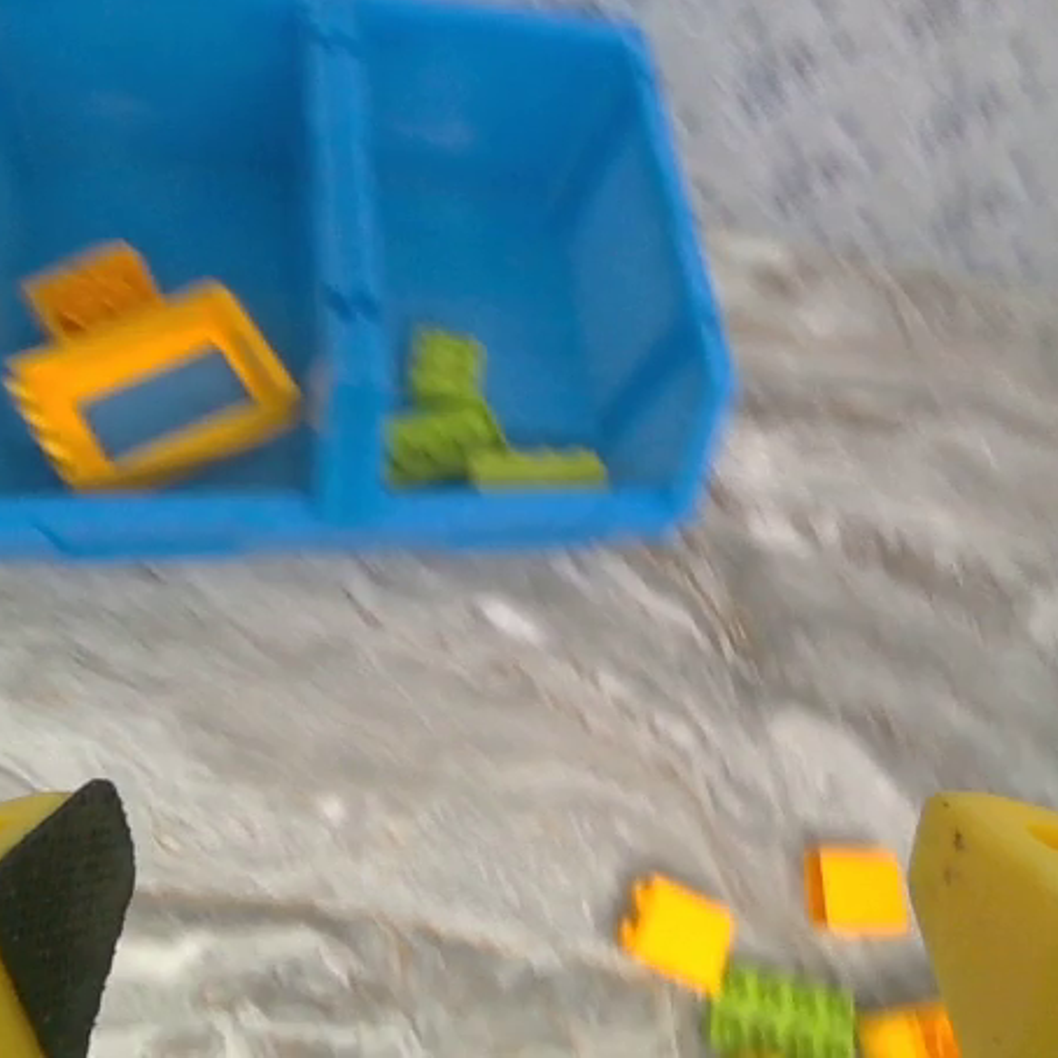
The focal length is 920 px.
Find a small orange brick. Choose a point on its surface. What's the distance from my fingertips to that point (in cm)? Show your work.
Where the fingertips would meet: at (511, 844), depth ≈ 9.3 cm
Small orange brick: at (856, 884), depth ≈ 39.8 cm
Forward = object depth - fingertip depth = 39.8 - 9.3 = 30.5 cm
Right of the fingertips ≈ 15.6 cm
Down from the fingertips ≈ 13.3 cm
Distance = √(forward² + right² + down²) = √(30.5² + 15.6² + 13.3²) = 36.7 cm
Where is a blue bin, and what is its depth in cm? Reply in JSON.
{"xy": [406, 206], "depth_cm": 49.9}
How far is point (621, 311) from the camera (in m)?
0.448
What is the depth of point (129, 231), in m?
0.449
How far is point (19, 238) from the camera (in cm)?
41.9
